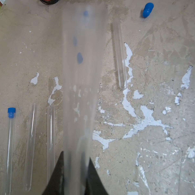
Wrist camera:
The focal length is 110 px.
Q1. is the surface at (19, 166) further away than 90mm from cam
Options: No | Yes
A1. Yes

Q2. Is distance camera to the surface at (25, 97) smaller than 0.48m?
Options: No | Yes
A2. Yes

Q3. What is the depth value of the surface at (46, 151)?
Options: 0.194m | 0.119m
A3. 0.194m

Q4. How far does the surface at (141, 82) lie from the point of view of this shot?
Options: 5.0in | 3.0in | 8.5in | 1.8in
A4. 8.5in

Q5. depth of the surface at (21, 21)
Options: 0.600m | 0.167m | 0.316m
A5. 0.316m

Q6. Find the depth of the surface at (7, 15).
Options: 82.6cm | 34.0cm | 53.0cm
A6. 34.0cm

